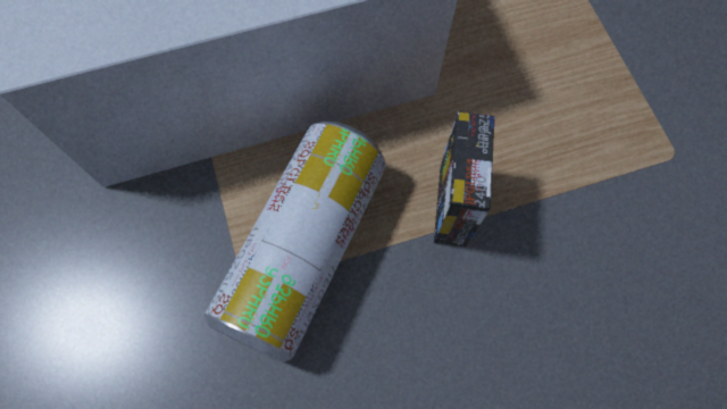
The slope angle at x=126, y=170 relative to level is 90 degrees.
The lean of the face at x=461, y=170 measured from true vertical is 90 degrees.
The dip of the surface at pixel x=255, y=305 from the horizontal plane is 3 degrees.
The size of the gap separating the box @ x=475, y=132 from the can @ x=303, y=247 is 3.5 centimetres.
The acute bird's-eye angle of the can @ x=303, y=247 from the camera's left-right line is 65 degrees.
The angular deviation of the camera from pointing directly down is 21 degrees.
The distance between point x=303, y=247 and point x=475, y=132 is 11.1 centimetres.
